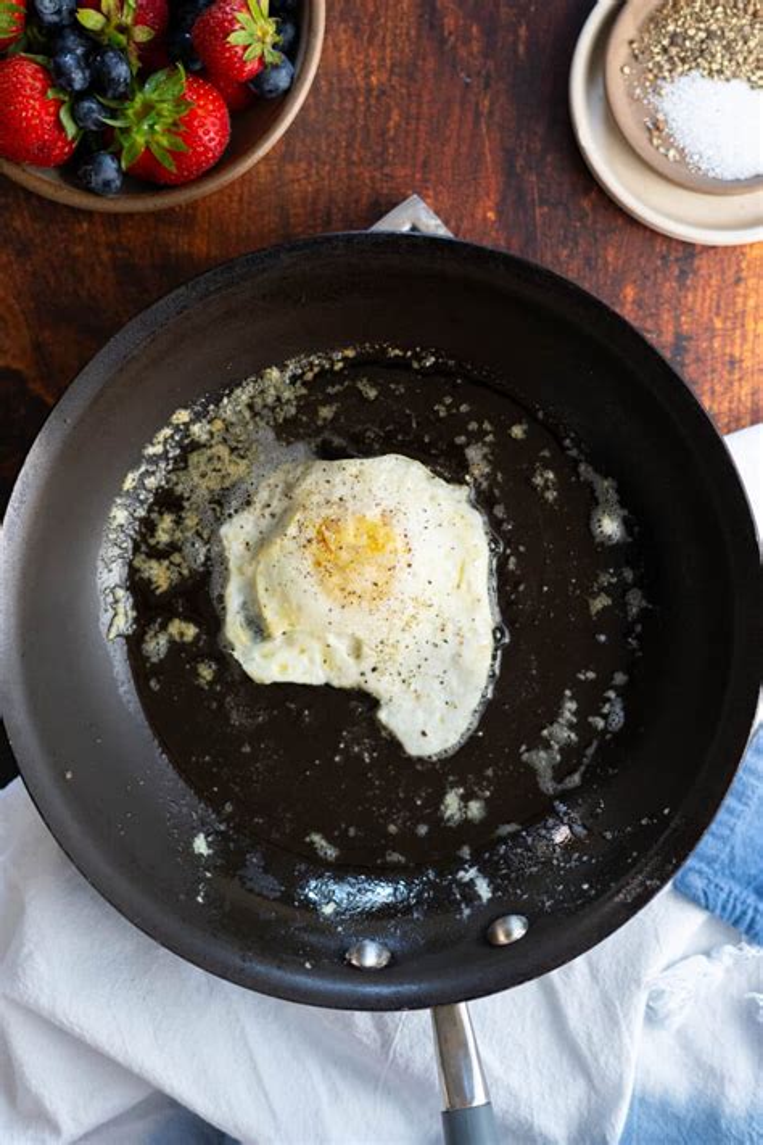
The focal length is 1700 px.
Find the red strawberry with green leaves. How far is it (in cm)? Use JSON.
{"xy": [173, 128], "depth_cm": 60.4}
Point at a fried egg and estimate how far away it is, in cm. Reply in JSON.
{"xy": [366, 593], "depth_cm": 64.9}
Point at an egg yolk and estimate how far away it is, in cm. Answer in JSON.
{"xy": [356, 556], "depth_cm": 64.9}
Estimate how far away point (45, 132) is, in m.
0.60
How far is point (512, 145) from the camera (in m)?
0.66
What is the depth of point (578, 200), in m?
0.66
